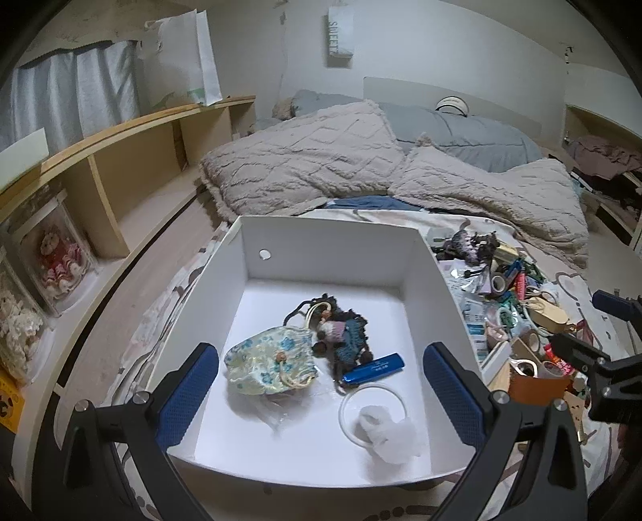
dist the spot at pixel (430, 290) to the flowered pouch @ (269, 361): 8 inches
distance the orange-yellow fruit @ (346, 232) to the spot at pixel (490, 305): Orange-yellow fruit not visible
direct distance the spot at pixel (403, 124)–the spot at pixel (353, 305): 31 inches
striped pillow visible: False
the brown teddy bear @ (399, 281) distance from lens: Not visible
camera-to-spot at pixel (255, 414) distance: 9 inches
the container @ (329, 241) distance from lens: 13 inches
